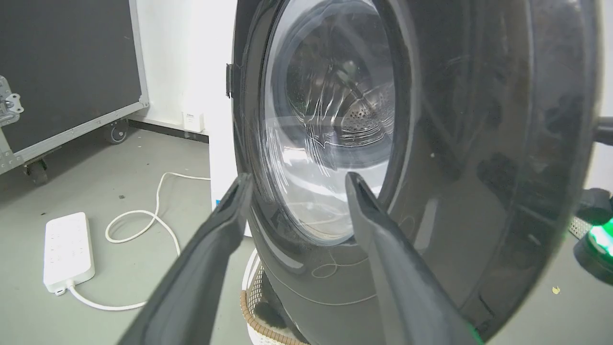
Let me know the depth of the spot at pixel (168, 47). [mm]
about 998 millimetres

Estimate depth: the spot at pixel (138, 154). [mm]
about 1031 millimetres

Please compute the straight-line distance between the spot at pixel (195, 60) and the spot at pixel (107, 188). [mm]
about 618 millimetres

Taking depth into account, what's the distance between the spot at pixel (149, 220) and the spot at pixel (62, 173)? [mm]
about 471 millimetres

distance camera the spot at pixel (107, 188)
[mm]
about 818 millimetres

